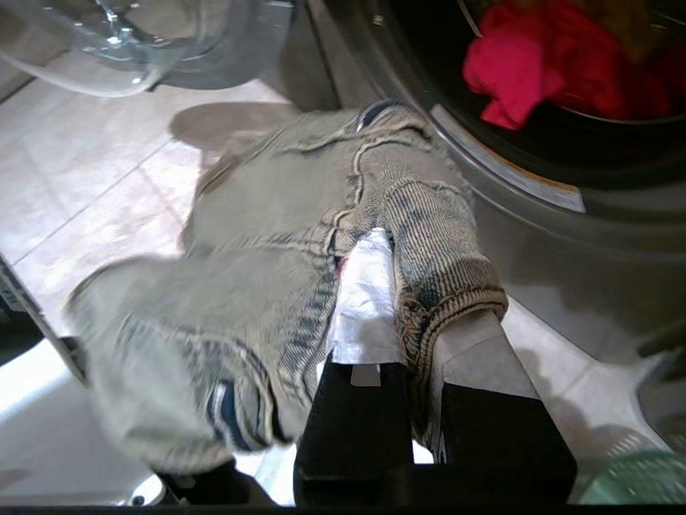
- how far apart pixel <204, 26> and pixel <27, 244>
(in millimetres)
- 844mm
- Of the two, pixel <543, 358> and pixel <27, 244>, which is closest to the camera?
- Pixel <543, 358>
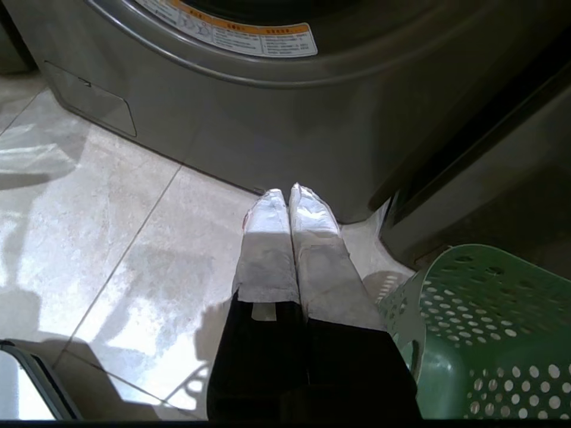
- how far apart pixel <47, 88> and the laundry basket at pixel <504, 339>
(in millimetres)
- 969mm
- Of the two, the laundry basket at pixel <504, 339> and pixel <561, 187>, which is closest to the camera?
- Pixel <561, 187>
